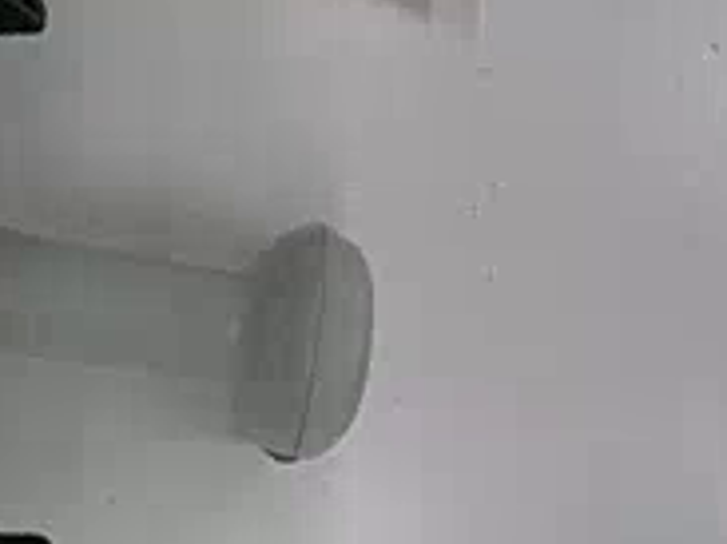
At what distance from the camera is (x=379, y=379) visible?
32.3cm

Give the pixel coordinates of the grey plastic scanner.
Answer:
(307, 343)

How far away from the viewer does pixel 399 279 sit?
1.093 feet

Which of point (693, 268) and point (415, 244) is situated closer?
point (415, 244)

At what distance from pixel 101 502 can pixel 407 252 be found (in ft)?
0.480

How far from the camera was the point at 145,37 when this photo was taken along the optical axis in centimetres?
27.7

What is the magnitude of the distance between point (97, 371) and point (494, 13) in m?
0.232

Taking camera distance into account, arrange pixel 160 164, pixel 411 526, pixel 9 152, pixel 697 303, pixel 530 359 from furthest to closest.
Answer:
pixel 697 303, pixel 530 359, pixel 411 526, pixel 160 164, pixel 9 152

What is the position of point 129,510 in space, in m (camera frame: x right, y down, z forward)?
(-0.071, 0.073, 0.262)

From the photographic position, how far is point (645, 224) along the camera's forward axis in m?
0.433

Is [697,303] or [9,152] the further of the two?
[697,303]

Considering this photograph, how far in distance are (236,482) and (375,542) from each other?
0.064 metres

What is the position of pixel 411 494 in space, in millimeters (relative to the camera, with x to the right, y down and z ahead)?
(18, 85, 329)

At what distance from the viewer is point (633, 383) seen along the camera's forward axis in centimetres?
41.7

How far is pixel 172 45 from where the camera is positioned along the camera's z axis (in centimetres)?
28.3

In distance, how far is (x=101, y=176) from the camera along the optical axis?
0.264 metres

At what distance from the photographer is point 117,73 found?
270mm
